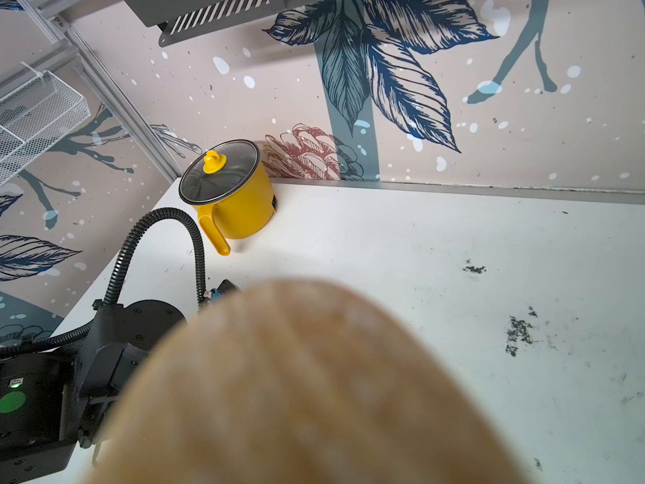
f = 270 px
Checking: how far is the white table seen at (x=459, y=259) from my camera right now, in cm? 43.0 cm
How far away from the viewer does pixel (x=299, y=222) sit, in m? 0.553 m
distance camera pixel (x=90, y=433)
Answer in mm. 225 mm
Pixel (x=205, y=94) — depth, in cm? 57.5 cm
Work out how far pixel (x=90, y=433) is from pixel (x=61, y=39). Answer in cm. 72.0 cm
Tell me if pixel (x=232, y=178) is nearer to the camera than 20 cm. No
